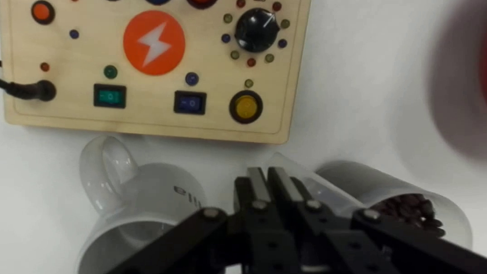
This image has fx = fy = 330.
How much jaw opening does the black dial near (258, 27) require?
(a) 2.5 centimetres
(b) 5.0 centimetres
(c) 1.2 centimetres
(a)
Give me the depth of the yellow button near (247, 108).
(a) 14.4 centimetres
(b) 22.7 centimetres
(b)
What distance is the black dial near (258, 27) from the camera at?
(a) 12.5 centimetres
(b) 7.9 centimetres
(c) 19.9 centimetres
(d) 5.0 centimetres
(c)
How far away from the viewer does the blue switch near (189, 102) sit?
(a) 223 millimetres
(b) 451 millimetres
(a)
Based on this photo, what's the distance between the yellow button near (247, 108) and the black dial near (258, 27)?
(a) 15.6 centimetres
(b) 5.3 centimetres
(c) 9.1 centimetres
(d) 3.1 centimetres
(b)
